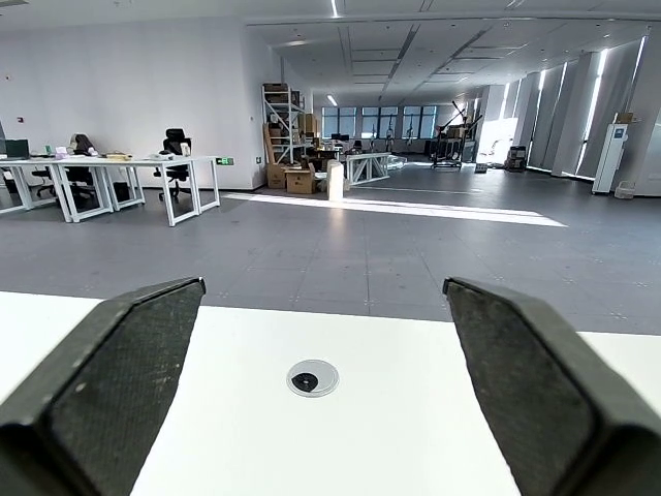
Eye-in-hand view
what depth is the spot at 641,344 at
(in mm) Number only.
407

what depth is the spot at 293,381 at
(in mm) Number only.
348

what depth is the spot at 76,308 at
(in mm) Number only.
486

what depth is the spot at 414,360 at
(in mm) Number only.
382

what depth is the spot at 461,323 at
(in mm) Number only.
89

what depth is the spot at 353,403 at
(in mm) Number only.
321

